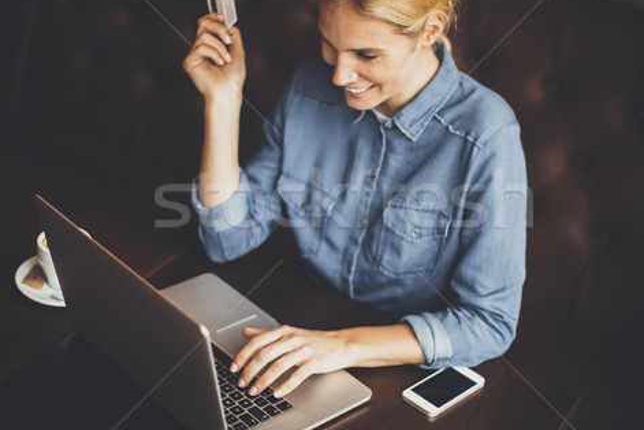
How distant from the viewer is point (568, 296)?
4.24 feet

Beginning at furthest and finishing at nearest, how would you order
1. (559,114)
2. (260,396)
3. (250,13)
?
(250,13)
(559,114)
(260,396)

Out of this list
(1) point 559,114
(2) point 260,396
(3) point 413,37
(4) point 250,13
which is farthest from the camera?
(4) point 250,13

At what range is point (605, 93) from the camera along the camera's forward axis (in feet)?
3.75

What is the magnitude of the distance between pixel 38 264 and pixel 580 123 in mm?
936

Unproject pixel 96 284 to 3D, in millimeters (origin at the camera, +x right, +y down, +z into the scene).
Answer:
(-256, 78, 769)

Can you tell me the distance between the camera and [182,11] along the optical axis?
1.57m

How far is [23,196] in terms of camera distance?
47.5 inches

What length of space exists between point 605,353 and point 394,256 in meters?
0.47

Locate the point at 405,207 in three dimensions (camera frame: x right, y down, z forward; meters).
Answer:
(0.14, -0.01, 1.12)

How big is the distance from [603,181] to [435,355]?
520 millimetres

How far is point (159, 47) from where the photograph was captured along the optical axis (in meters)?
1.63

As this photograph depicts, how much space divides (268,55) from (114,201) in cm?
50

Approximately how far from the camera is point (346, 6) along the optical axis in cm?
97

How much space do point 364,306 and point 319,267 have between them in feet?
0.79

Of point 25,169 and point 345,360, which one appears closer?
point 345,360

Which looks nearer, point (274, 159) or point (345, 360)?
point (345, 360)

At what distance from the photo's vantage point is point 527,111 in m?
1.23

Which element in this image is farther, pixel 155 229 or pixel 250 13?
pixel 250 13

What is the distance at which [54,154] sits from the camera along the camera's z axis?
1.60 metres

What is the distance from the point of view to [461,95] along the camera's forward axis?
43.0 inches

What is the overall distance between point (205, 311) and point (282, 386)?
20cm

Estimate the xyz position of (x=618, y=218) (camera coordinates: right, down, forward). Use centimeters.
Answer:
(54, 1, 120)
